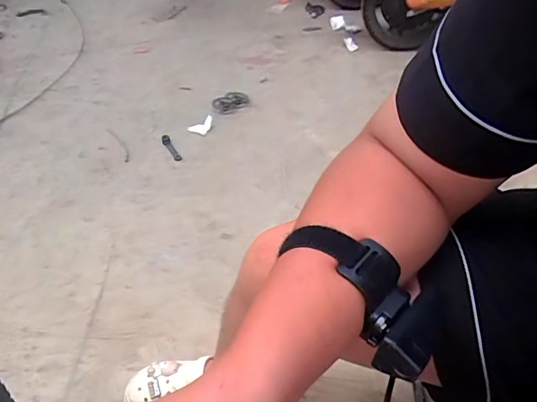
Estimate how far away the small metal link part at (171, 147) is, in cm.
136.0
